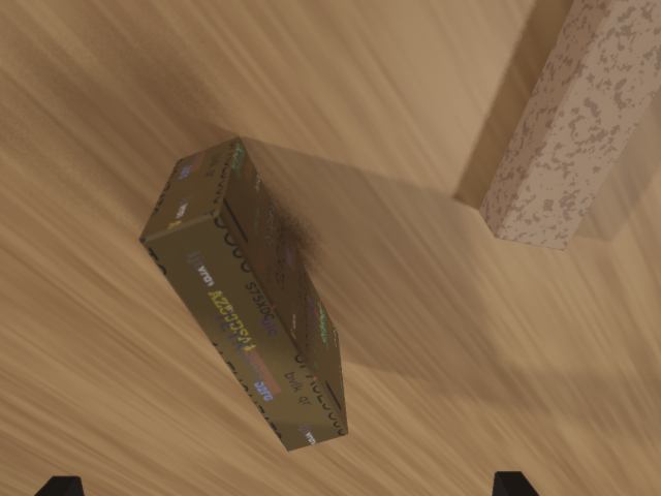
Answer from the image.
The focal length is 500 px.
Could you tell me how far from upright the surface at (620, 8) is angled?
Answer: ~89 degrees
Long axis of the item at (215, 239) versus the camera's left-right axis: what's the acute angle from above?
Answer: ~70 degrees
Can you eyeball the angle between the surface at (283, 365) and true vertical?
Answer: ~90 degrees
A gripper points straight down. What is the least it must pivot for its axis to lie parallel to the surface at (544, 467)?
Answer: ~90 degrees
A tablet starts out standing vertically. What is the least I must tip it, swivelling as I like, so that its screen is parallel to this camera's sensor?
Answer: ~57 degrees
